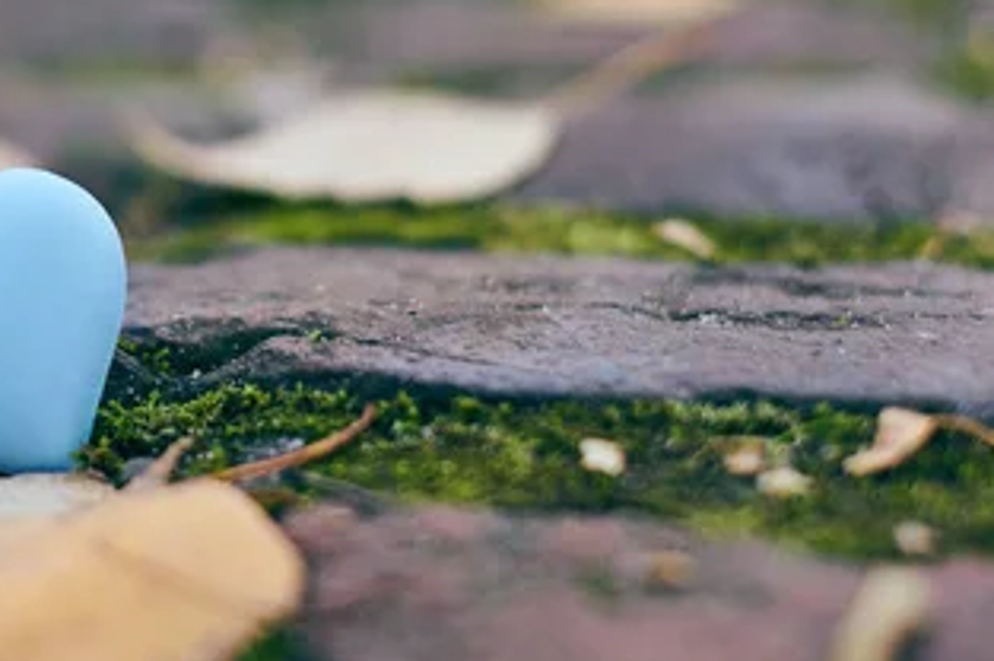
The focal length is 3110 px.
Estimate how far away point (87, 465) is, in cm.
39.7
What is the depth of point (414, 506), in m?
0.381
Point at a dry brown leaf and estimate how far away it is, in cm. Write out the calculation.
Location: (369, 150)
Edges: (141, 157), (557, 138)
Apparent size = √((557 - 141)² + (157 - 138)²) = 416 px
True size ≈ 6.5 cm
Depth = focal length · true size / apparent size = 3110 · 6.5 / 416 = 48.6 cm
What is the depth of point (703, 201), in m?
0.471
